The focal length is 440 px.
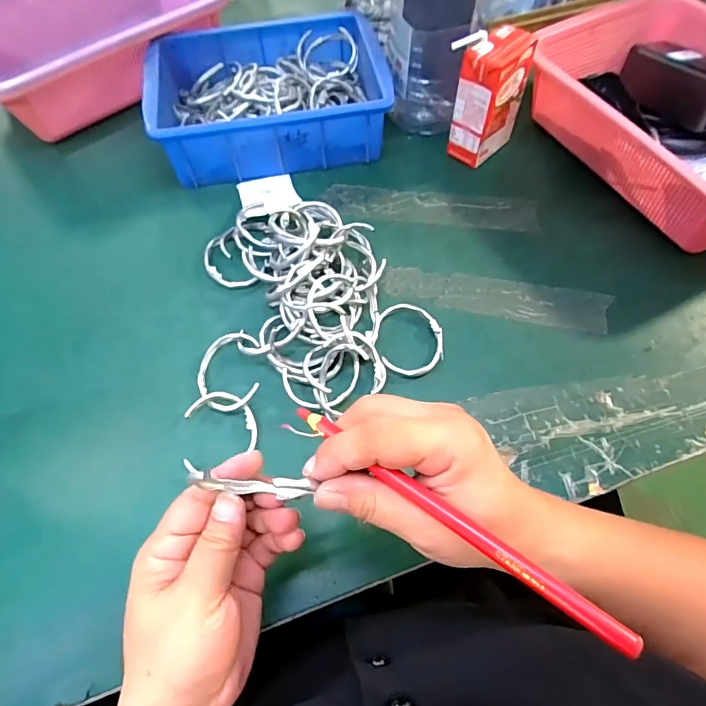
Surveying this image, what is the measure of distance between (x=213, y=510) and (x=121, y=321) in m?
0.25

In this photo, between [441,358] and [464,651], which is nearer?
[464,651]

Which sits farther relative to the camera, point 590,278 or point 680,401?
point 590,278

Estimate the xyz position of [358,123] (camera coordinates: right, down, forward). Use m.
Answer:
(0.005, -0.229, 0.441)

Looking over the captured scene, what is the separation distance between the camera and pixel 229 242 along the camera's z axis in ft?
1.41

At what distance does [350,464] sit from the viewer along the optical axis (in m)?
0.20

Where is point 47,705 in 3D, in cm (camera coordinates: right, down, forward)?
(-18.6, 21.5, 27.0)

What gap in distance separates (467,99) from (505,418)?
31.0 centimetres

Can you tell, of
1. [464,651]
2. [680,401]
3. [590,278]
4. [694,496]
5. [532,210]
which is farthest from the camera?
[694,496]

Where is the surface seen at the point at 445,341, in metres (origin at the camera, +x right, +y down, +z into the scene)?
(0.081, -0.010, 0.385)

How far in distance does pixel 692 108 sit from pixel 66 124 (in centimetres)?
65.7

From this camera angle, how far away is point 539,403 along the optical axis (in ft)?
1.17

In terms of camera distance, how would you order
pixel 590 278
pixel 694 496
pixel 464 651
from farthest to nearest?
1. pixel 694 496
2. pixel 590 278
3. pixel 464 651

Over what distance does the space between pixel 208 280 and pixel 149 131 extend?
15.0cm

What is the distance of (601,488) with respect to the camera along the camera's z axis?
32.7 cm

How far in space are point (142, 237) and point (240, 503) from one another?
32.9 cm

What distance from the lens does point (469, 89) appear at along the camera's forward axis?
42.4cm

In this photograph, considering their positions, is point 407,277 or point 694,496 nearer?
point 407,277

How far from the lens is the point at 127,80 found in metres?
0.49

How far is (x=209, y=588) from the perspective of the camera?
8.29 inches

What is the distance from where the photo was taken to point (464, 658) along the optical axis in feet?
0.70

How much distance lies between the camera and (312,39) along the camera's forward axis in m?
0.51

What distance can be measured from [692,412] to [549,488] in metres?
0.14
